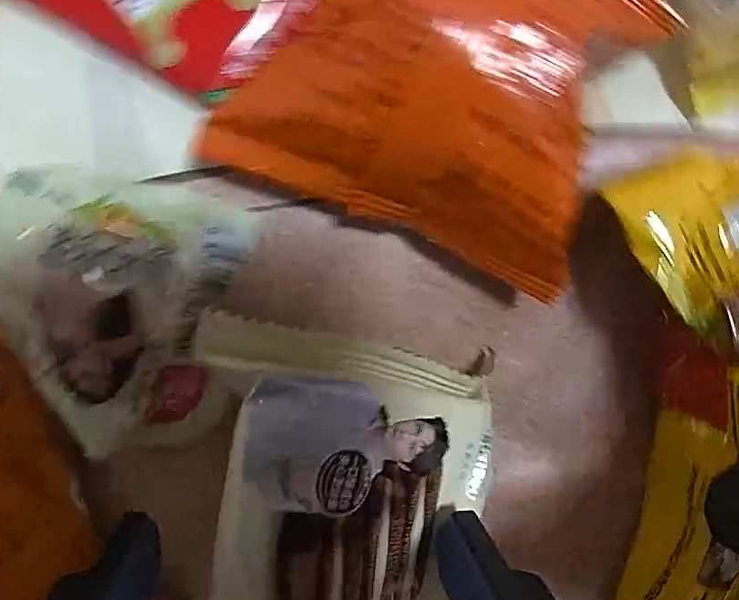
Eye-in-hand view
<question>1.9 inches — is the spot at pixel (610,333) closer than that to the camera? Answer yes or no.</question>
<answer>no</answer>
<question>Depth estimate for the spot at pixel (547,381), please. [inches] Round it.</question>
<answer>4 inches</answer>
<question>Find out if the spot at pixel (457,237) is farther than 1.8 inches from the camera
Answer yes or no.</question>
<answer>yes</answer>
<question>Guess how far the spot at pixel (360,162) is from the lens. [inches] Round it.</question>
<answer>4 inches</answer>
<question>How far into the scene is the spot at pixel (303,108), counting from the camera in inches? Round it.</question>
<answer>4 inches</answer>
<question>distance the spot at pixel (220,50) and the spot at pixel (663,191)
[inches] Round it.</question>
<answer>4 inches</answer>
